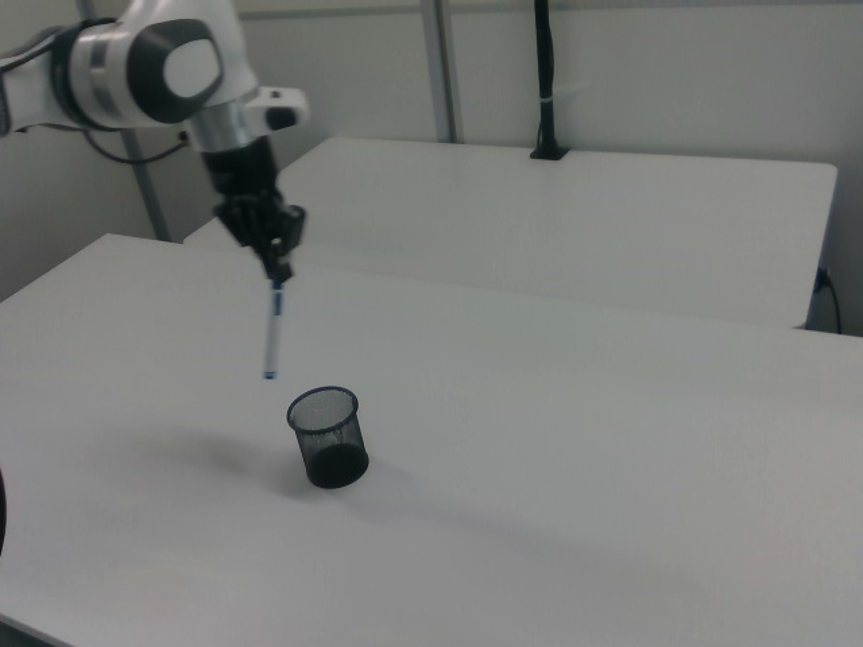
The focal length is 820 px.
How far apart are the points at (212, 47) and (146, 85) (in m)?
0.085
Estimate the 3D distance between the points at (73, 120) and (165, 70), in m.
0.124
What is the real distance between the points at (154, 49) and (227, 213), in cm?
26.3
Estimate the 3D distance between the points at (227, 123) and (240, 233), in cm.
16.5
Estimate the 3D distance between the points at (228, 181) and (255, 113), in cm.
8.2
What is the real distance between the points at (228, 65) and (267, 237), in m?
0.199
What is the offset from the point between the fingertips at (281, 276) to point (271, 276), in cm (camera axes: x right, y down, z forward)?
-1.1, 0.0, -0.3
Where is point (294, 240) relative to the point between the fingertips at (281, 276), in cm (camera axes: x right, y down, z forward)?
2.4, -4.0, -4.4
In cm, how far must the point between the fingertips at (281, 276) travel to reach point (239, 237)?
6.8
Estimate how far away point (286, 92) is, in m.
0.893
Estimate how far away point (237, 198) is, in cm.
93.8
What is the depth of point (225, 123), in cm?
84.7
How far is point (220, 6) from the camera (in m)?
0.808
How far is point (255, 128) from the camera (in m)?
0.862
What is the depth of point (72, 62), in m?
0.755
